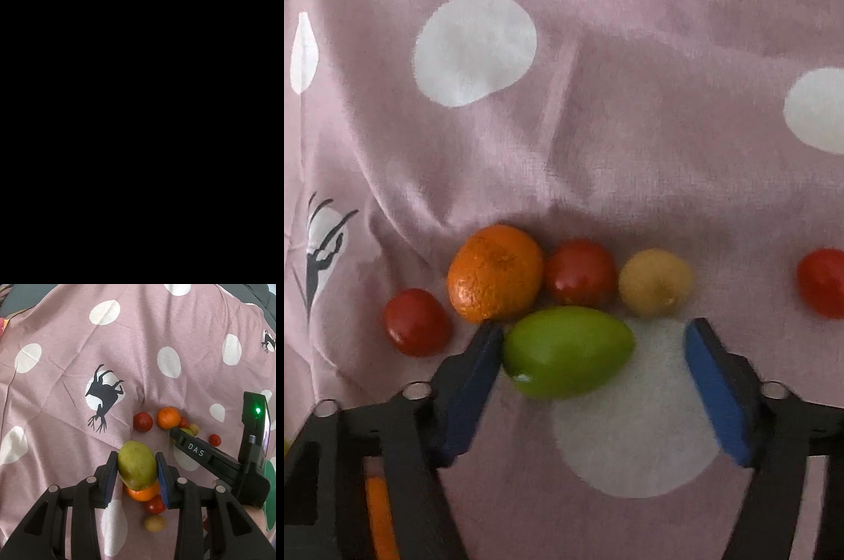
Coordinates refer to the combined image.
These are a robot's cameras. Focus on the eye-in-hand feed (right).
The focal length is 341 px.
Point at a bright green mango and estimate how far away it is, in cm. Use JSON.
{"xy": [568, 350], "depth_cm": 10.1}
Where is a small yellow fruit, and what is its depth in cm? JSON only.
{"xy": [656, 282], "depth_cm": 11.4}
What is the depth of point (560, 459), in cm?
10.6
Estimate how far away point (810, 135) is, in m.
0.140
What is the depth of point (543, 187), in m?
0.128
